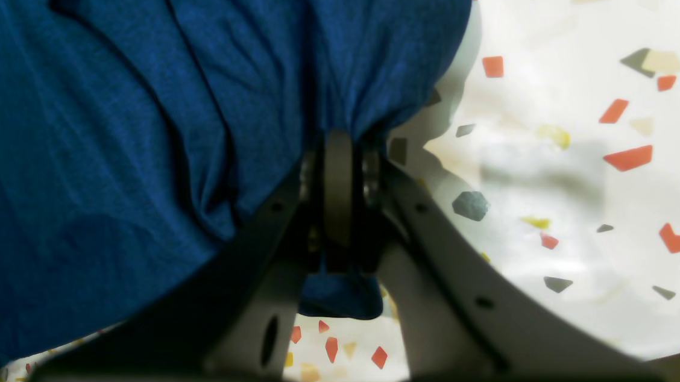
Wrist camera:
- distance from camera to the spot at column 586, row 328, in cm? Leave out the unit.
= 13.7
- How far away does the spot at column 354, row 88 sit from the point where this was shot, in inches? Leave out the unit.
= 4.4
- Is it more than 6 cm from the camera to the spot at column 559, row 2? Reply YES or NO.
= YES
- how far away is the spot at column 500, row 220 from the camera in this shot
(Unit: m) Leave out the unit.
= 0.139
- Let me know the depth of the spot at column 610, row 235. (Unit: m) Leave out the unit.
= 0.127
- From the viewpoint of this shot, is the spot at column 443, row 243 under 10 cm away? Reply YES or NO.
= YES
